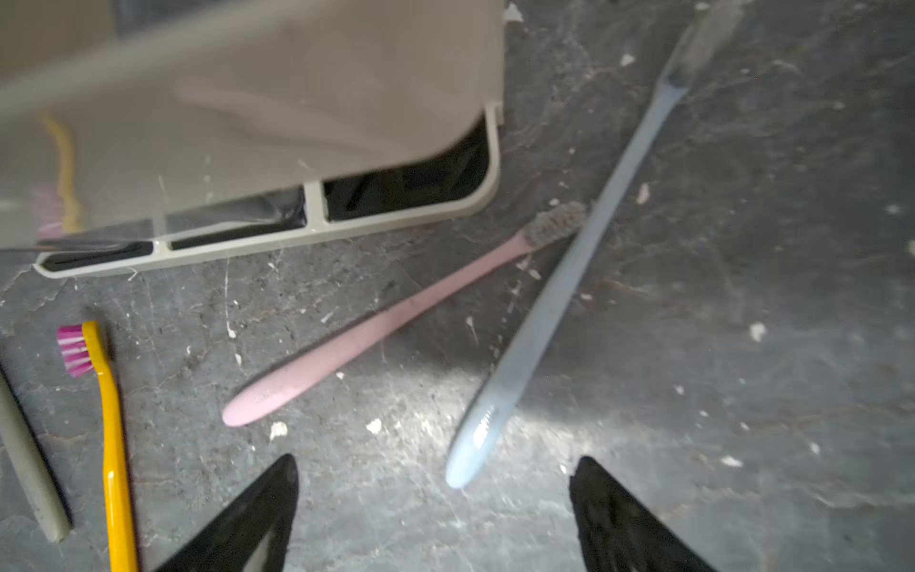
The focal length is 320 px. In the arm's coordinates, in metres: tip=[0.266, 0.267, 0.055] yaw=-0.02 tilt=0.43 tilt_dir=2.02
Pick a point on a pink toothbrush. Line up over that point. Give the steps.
Pink toothbrush: at (375, 327)
Spot straight below the gripper: (464, 402)
Gap right in the picture ≈ -0.040 m
Gap up in the picture ≈ 0.029 m
Picture right, in the arm's axes = (cos(yaw), sin(yaw)) = (cos(-0.02), sin(-0.02)) = (1.000, -0.020)
Picture up, in the arm's axes = (-sin(yaw), cos(yaw)) = (0.020, 1.000)
Move = gap right · picture right + gap up · picture up = -0.040 · (1.000, -0.020) + 0.029 · (0.020, 1.000) = (-0.039, 0.030) m
New position = tip + move = (0.266, 0.267) + (-0.039, 0.030) = (0.227, 0.297) m
Distance to move = √((-0.039)² + 0.030²) = 0.049 m
Lined up before moving (within 0.02 m)? 0.049 ≥ 0.02, so no
